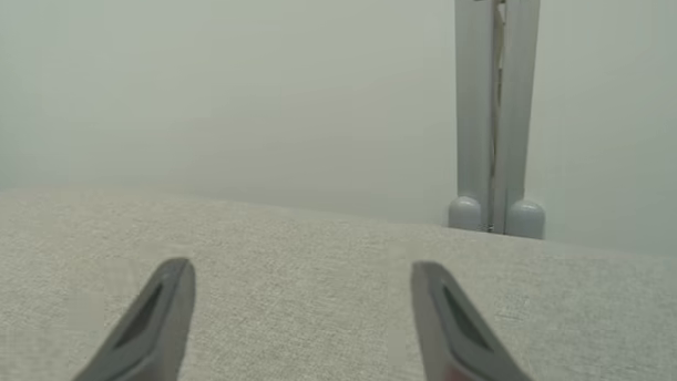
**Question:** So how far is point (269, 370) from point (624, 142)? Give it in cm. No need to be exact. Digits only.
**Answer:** 47

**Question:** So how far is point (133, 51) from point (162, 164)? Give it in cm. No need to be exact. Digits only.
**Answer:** 18

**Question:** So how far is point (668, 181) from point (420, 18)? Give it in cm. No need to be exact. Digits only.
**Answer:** 30

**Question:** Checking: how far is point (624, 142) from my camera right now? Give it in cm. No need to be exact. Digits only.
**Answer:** 59

